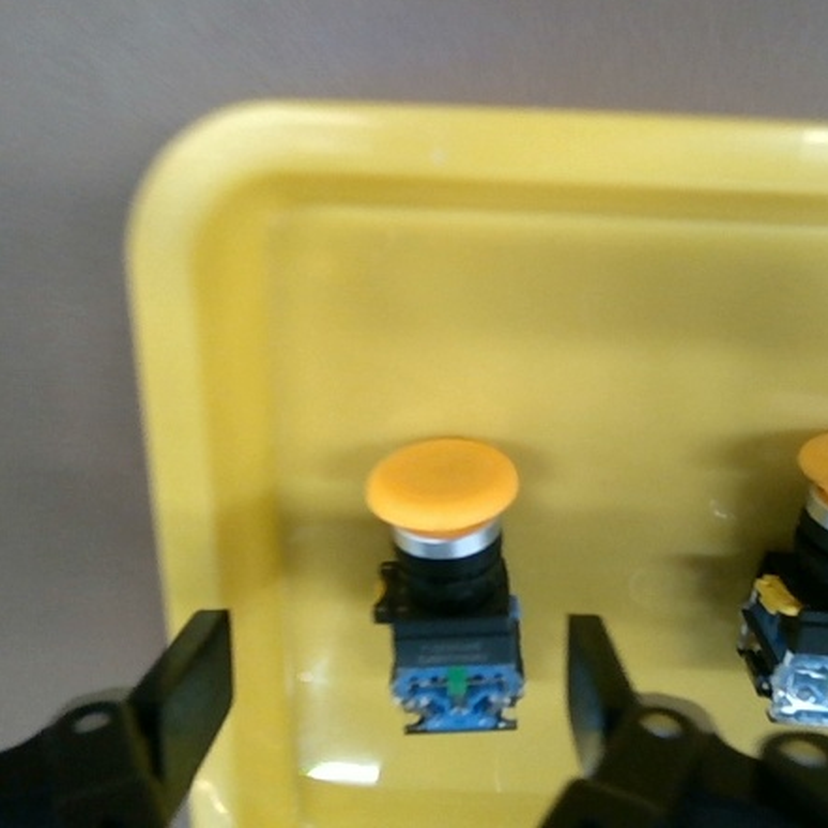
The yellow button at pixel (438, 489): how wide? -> 38 millimetres.
